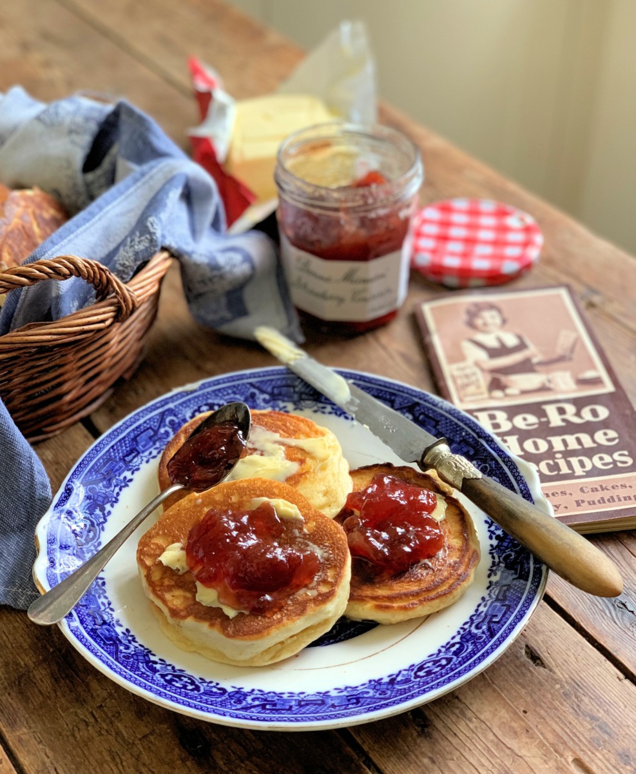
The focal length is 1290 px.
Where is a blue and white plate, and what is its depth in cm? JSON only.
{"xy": [335, 658], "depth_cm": 53.4}
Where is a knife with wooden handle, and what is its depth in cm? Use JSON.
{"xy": [459, 475], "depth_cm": 57.5}
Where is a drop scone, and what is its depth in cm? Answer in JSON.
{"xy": [245, 571], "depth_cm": 52.7}
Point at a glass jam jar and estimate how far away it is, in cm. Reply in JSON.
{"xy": [346, 221], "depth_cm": 69.4}
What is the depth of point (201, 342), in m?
0.743
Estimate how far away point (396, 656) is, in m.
0.531
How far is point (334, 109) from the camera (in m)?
0.903
